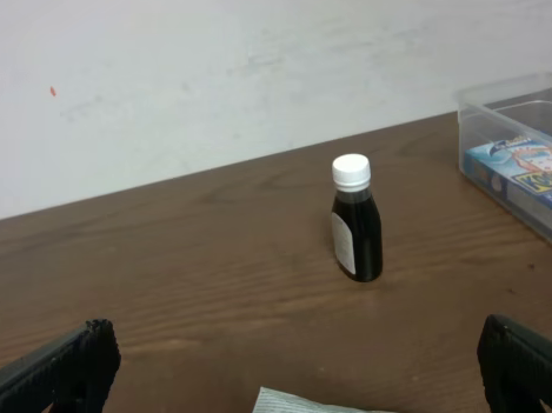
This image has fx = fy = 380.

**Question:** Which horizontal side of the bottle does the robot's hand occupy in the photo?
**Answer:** Left.

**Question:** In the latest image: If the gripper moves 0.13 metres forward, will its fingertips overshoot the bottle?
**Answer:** No.

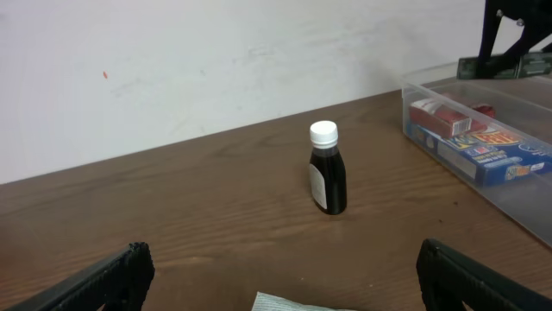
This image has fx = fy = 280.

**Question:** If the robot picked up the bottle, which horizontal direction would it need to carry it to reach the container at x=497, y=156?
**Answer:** Right.

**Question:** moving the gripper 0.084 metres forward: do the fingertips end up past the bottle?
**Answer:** No.

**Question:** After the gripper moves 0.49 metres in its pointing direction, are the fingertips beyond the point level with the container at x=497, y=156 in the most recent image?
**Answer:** Yes.

